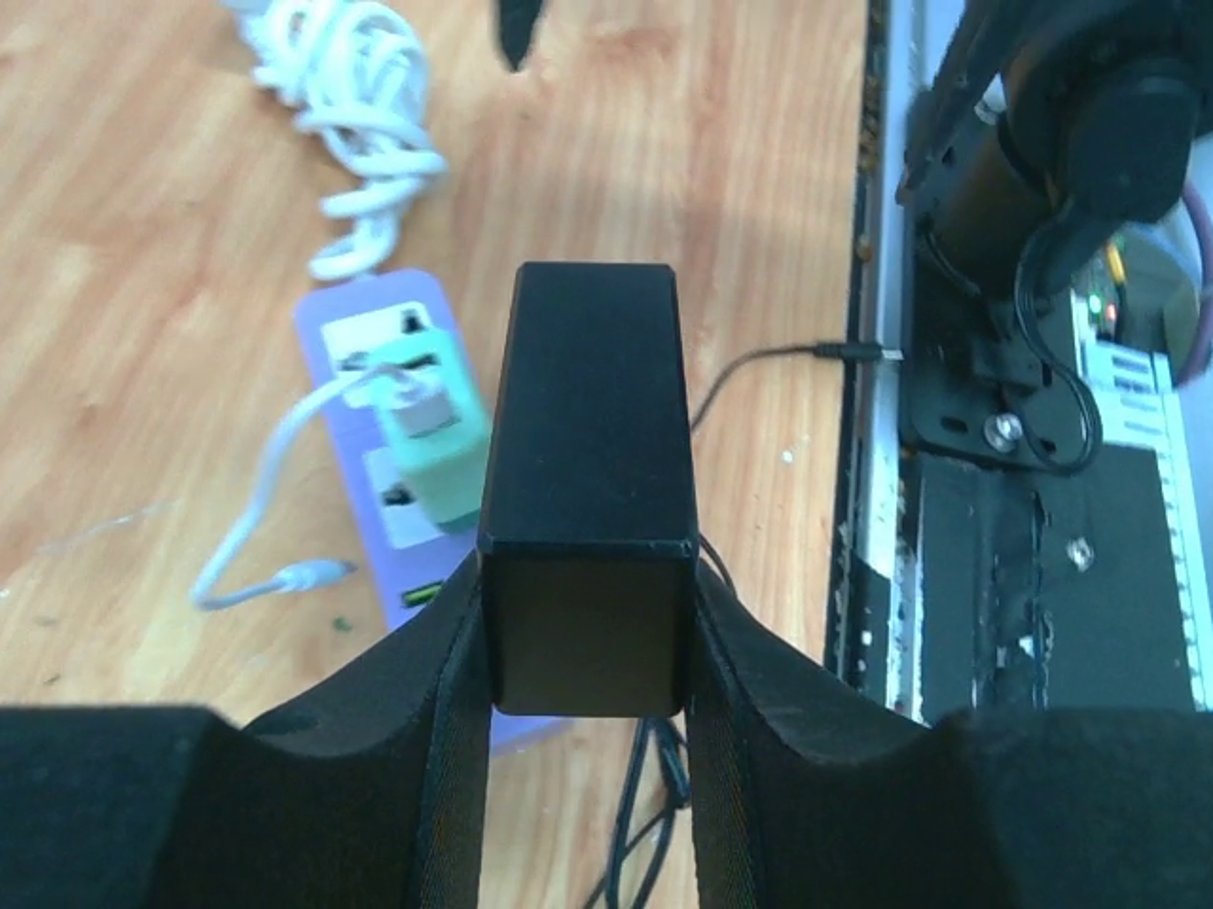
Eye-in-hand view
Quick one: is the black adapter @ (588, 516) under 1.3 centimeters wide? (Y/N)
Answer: N.
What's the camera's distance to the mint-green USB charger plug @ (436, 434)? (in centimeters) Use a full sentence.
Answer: The mint-green USB charger plug @ (436, 434) has a depth from the camera of 20.2 centimeters.
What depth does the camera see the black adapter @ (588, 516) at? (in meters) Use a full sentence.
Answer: Along the camera's viewing axis, the black adapter @ (588, 516) is 0.111 meters out.
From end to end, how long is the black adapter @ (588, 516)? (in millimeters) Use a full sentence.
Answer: Measured along its longest side, the black adapter @ (588, 516) is about 79 millimeters.
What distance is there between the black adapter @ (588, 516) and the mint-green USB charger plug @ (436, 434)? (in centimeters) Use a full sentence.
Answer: The distance of the black adapter @ (588, 516) from the mint-green USB charger plug @ (436, 434) is about 10.0 centimeters.
